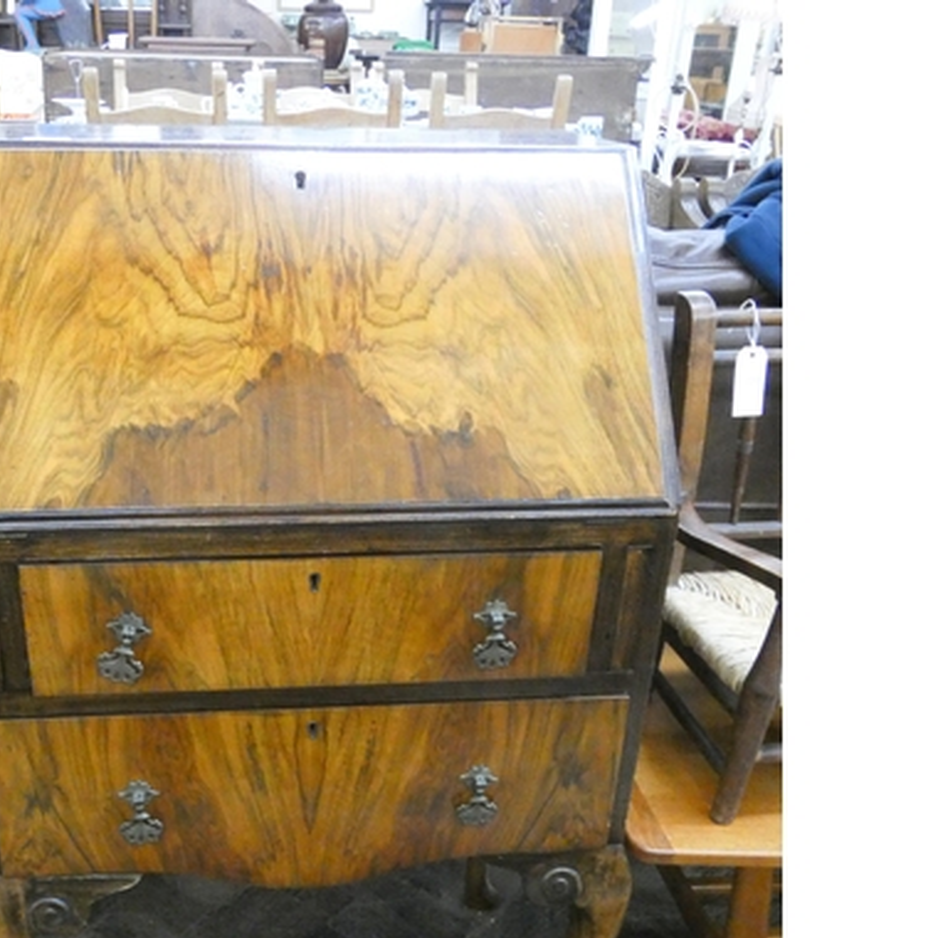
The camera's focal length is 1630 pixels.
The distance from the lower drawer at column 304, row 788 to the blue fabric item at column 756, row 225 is 1.07 m.
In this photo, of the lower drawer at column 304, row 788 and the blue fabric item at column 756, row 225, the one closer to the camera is the lower drawer.
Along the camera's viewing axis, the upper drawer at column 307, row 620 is 1.61 m out.
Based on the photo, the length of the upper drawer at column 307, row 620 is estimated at 0.56 m.
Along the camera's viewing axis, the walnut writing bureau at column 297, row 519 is 1.56 m out.
